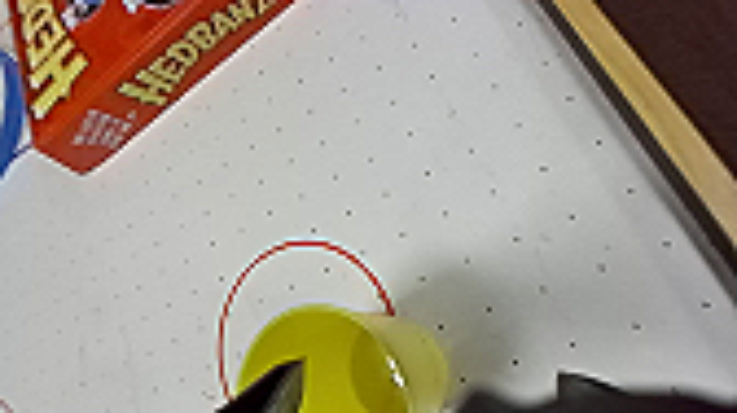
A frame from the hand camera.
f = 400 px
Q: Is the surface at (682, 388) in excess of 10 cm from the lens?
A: yes
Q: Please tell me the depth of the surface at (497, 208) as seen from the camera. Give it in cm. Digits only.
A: 19.7
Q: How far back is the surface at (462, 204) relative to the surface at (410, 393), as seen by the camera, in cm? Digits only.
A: 7.4
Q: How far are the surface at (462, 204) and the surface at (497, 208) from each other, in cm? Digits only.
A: 1.8
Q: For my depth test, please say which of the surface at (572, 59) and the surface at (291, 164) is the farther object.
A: surface at (291, 164)
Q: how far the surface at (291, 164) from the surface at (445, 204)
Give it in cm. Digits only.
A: 10.6
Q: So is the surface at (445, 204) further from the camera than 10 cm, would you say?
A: yes
